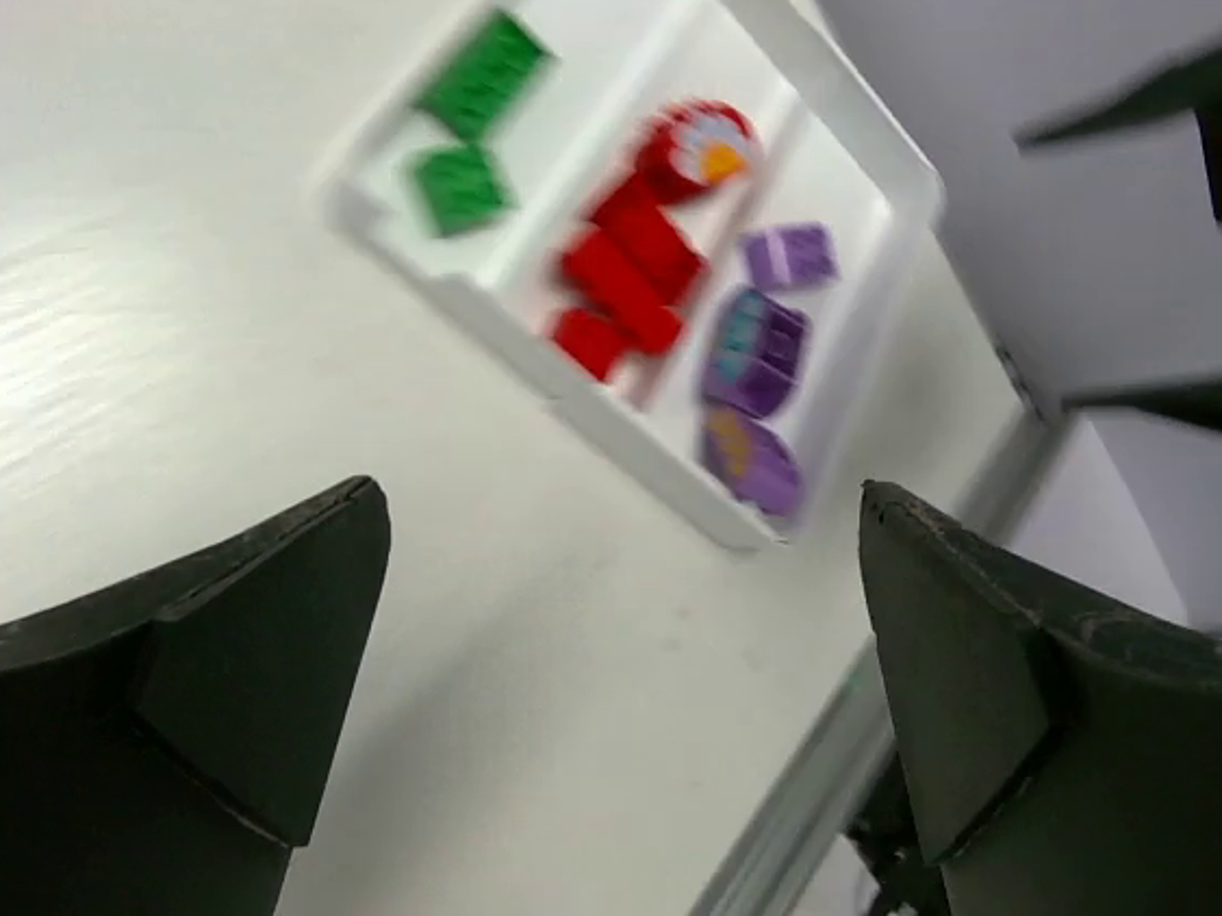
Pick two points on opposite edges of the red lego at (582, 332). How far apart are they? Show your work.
Actual size ~ 3.3 cm
Edges: (561, 315), (618, 362)
Size in the image = sqrt((618 - 561)**2 + (362 - 315)**2) = 74 px
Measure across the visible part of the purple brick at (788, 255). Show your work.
Actual size ~ 3.3 cm
Edges: (784, 227), (794, 287)
Size in the image = sqrt((794 - 784)**2 + (287 - 227)**2) = 61 px
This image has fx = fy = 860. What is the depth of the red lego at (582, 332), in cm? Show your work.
Distance from the camera = focal length * actual size / size in the image = 860 * 3.3 / 74 = 38.4 cm
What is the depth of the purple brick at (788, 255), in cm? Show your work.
Distance from the camera = focal length * actual size / size in the image = 860 * 3.3 / 61 = 46.5 cm
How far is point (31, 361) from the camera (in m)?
0.28
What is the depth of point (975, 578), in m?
0.10
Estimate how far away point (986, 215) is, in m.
0.62
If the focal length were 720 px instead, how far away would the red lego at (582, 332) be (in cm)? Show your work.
Distance from the camera = focal length * actual size / size in the image = 720 * 3.3 / 74 = 32.1 cm
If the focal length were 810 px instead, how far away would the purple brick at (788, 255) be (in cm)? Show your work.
Distance from the camera = focal length * actual size / size in the image = 810 * 3.3 / 61 = 43.8 cm
